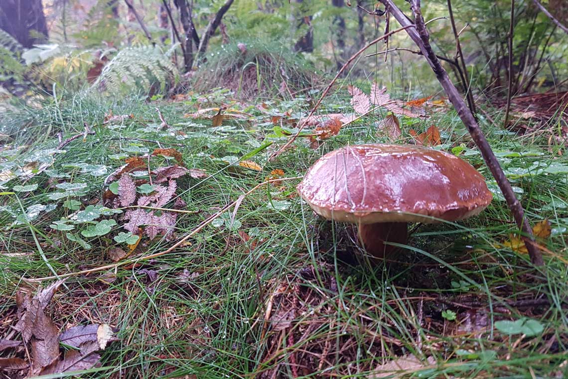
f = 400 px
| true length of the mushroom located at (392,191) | 11.1 cm |
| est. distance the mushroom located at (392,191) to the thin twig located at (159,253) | 18.2 cm |
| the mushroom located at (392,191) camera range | 22.3 cm |
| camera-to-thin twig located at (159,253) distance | 30.4 cm |
